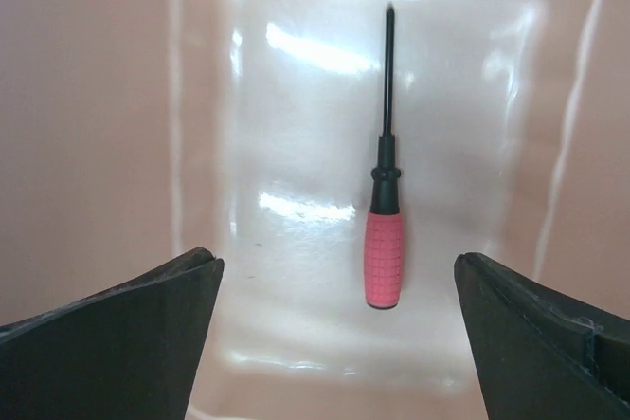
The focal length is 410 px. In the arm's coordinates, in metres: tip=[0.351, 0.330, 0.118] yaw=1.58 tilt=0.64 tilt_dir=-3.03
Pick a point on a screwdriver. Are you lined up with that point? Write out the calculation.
Screwdriver: pixel (384, 222)
Spot straight below the gripper: (350, 199)
Offset right in the picture: about 0.020 m
Offset up in the picture: about -0.010 m
Picture right, in the arm's axes = (cos(yaw), sin(yaw)) = (cos(1.58), sin(1.58)) = (-0.009, 1.000)
Picture up, in the arm's axes = (-sin(yaw), cos(yaw)) = (-1.000, -0.009)
Move = offset right * picture right + offset up * picture up = 0.020 * (-0.009, 1.000) + (-0.010) * (-1.000, -0.009) = (0.010, 0.020) m
Target = tip + move = (0.351, 0.330) + (0.010, 0.020) = (0.361, 0.350) m
Length of the move = sqrt(0.010^2 + 0.020^2) = 0.022 m
Lined up (within 0.02 m)? 0.022 >= 0.02, so no
